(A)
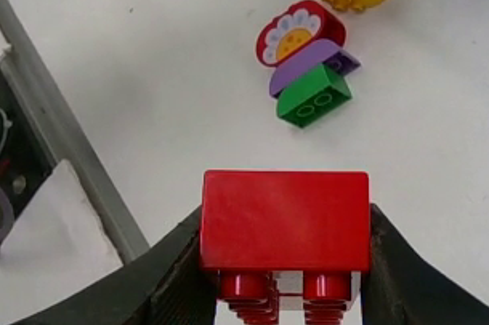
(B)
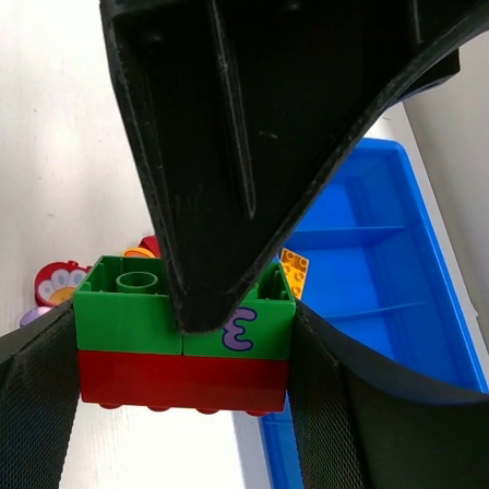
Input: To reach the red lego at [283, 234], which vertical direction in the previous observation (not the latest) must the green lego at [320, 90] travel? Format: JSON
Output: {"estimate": "down"}
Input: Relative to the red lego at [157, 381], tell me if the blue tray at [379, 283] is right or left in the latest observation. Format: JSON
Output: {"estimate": "right"}
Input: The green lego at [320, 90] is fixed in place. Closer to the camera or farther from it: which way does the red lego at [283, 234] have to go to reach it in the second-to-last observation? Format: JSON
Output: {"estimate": "farther"}
